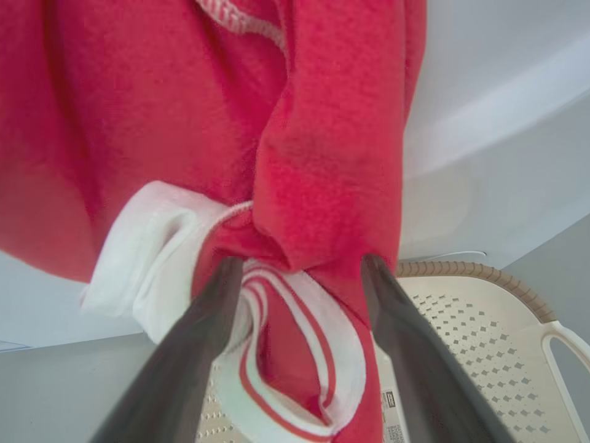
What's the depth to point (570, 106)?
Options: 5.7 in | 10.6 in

5.7 in

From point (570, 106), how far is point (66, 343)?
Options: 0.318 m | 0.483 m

0.483 m

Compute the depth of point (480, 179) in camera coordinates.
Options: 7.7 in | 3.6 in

7.7 in

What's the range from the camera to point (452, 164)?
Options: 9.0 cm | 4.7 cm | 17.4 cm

17.4 cm

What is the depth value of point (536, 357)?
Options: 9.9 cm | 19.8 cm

19.8 cm

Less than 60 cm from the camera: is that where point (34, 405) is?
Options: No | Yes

Yes

